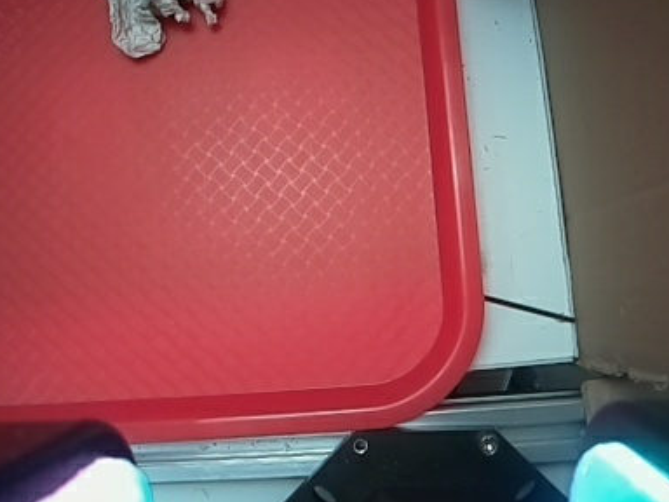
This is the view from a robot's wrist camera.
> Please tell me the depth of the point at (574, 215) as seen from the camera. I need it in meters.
Around 0.280 meters
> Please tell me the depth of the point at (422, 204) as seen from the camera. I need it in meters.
Around 0.297 meters
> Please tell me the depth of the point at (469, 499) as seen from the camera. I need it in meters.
Around 0.255 meters
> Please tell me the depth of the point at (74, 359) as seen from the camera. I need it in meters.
Around 0.295 meters
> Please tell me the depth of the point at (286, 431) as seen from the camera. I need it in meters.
Around 0.283 meters
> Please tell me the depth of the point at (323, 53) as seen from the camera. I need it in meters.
Around 0.304 meters
